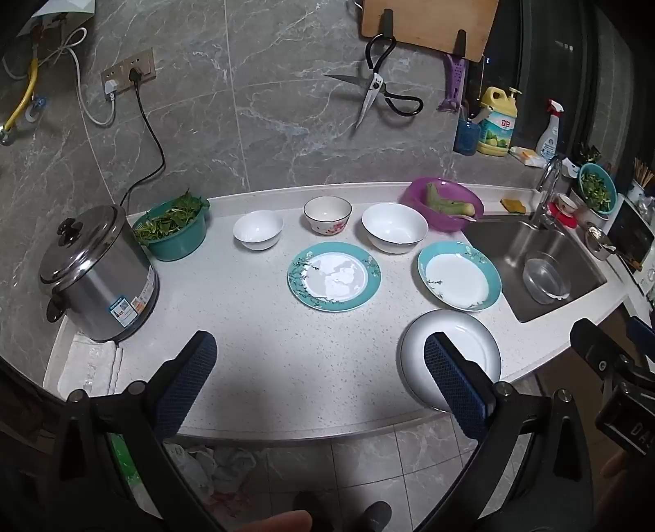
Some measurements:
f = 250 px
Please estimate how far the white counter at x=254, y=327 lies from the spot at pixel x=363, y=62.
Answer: ~58.6 cm
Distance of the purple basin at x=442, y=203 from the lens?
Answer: ~63.1 cm
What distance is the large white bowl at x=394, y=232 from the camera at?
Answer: ~61.7 cm
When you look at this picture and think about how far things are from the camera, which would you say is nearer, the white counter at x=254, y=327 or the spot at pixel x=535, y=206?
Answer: The white counter at x=254, y=327
